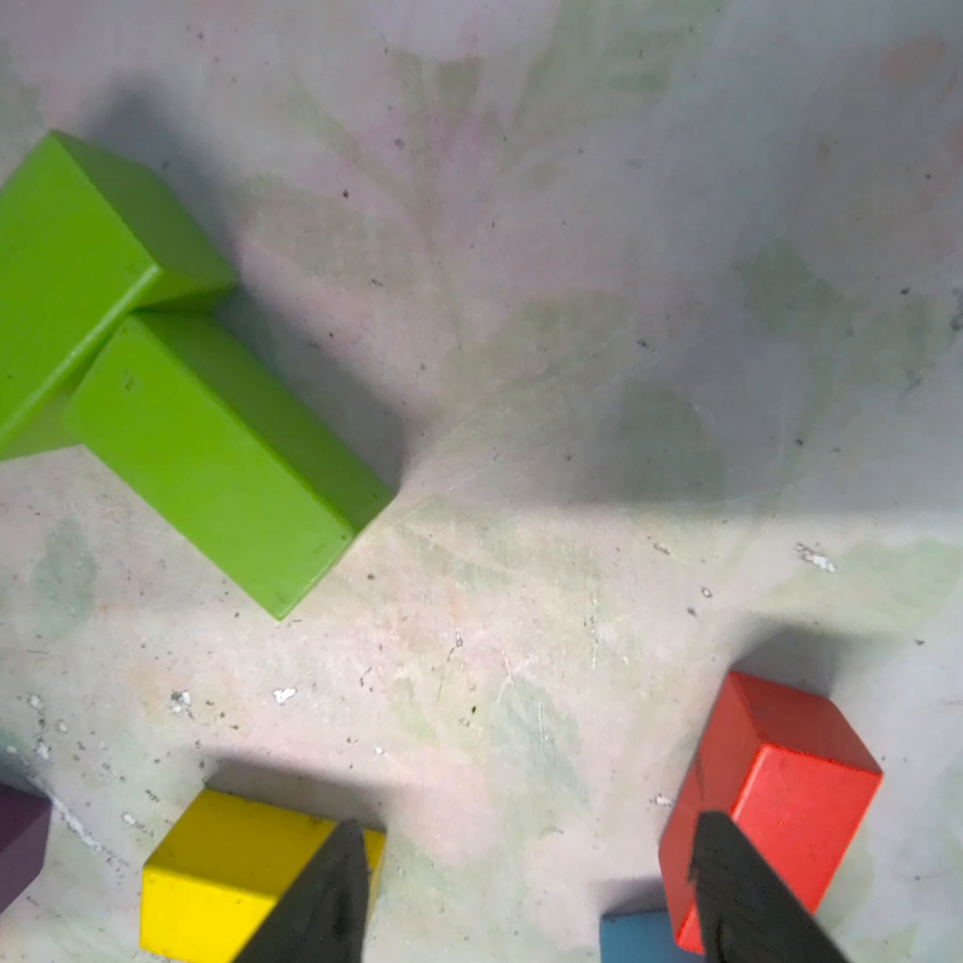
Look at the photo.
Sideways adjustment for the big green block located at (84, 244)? 8.4 cm left.
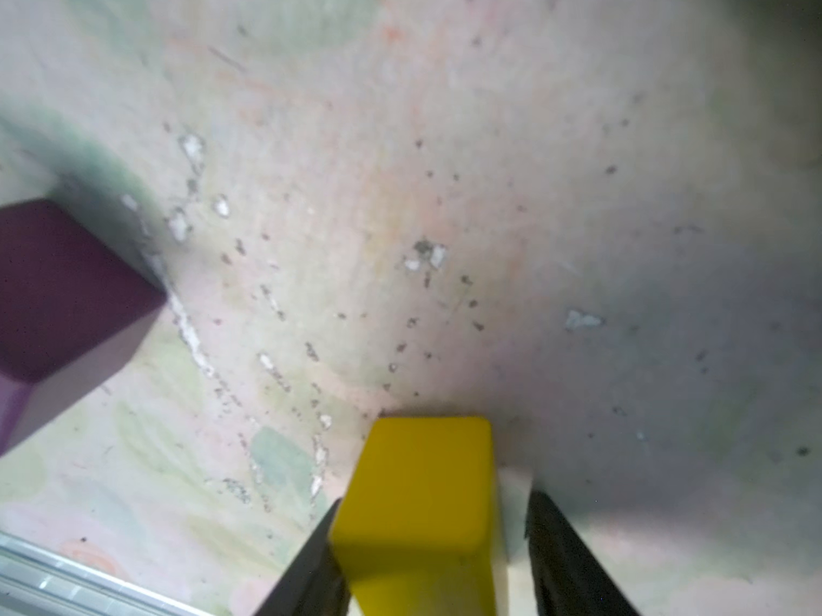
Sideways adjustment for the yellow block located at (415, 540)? 0.3 cm left.
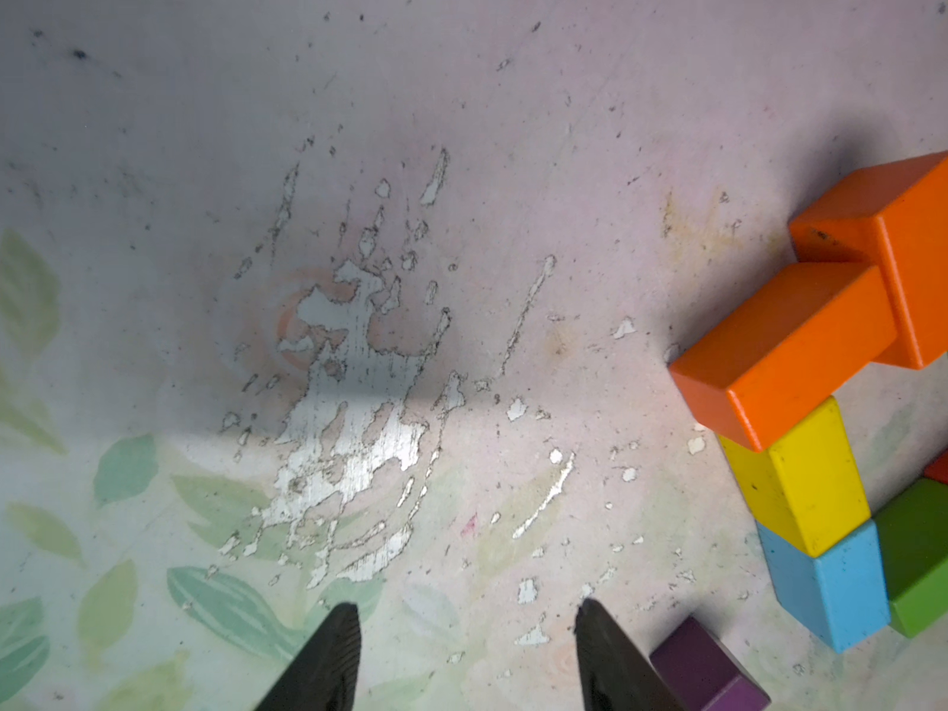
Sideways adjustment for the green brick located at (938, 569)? 20.4 cm right.
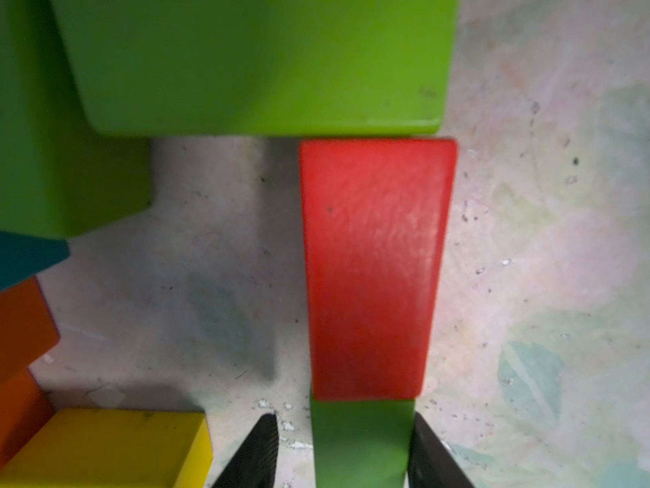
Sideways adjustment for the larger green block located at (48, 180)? 5.0 cm left.
